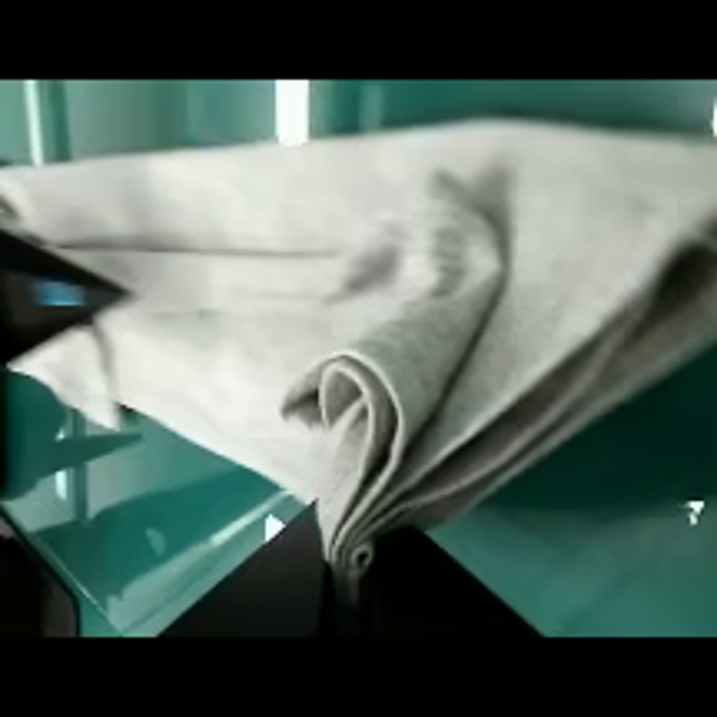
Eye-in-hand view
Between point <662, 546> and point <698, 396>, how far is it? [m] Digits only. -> 0.05
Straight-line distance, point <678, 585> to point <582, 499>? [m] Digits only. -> 0.04
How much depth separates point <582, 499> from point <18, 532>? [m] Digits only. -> 0.49
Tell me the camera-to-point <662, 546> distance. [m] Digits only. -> 0.24
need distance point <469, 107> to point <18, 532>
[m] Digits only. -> 0.67
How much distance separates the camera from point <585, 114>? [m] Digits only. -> 0.23
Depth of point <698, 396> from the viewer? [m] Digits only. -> 0.22
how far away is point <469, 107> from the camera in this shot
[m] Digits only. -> 0.25
